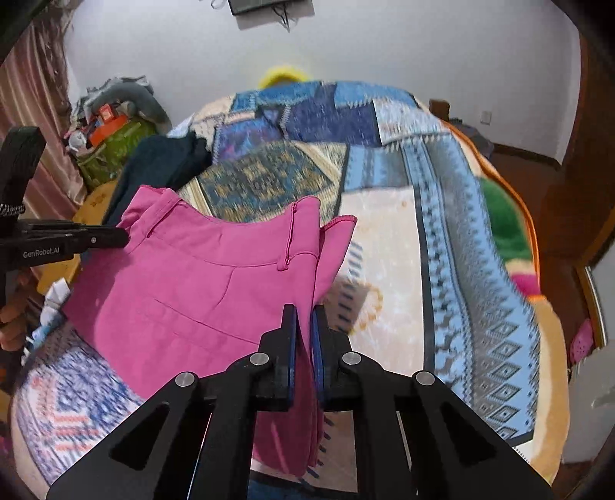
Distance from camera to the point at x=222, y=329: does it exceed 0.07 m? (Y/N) Y
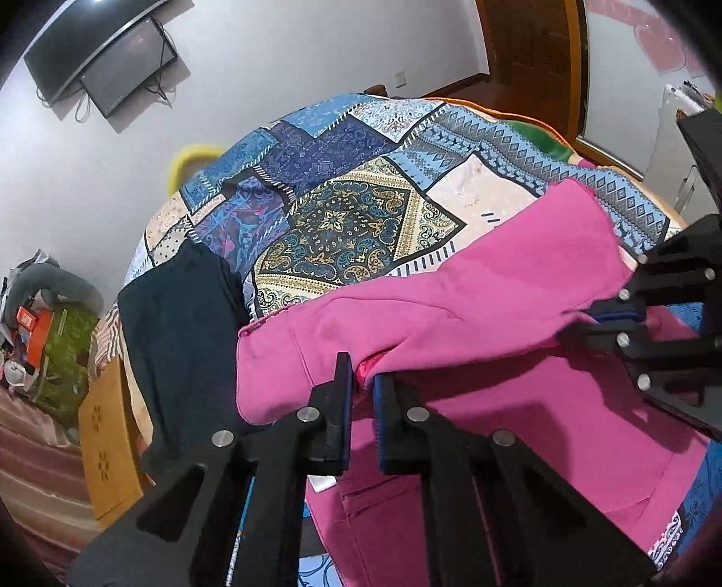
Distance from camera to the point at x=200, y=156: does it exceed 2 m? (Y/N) N
